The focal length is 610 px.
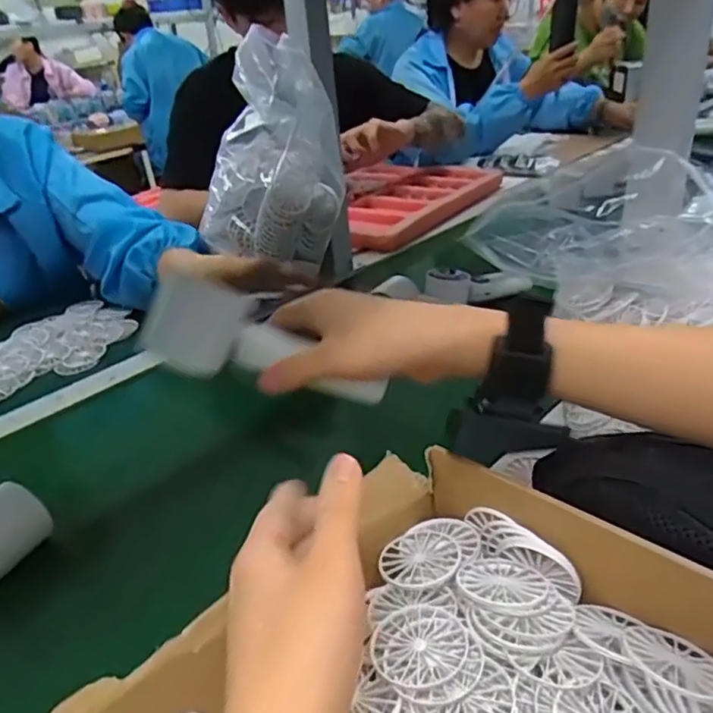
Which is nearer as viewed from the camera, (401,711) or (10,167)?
(401,711)

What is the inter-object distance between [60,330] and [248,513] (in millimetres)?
458

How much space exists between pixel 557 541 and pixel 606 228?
12.17 inches

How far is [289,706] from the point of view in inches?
7.62

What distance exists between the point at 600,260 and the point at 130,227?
23.41 inches

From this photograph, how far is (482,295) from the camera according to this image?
0.77m

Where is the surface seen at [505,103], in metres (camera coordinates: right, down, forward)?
(0.347, -0.589, 1.410)

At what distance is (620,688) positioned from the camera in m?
0.30

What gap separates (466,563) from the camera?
0.36 meters

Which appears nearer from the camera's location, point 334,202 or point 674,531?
point 674,531

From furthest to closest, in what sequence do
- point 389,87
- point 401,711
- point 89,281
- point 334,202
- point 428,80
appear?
1. point 428,80
2. point 389,87
3. point 89,281
4. point 334,202
5. point 401,711

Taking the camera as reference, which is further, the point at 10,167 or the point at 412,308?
the point at 10,167

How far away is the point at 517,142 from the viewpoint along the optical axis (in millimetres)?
1687

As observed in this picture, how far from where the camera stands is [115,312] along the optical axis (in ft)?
2.74

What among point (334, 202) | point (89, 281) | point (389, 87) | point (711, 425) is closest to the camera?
point (711, 425)

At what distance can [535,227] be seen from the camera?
2.050ft

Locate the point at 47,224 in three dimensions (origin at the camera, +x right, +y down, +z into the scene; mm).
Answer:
(-437, -187, 856)

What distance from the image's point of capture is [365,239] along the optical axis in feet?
3.22

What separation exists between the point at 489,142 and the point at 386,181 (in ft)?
1.16

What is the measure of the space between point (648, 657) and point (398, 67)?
5.031ft

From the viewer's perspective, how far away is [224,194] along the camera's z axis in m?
0.78

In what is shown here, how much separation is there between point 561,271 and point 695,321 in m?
0.15

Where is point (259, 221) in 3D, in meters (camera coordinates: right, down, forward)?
(-0.120, -0.166, 0.748)
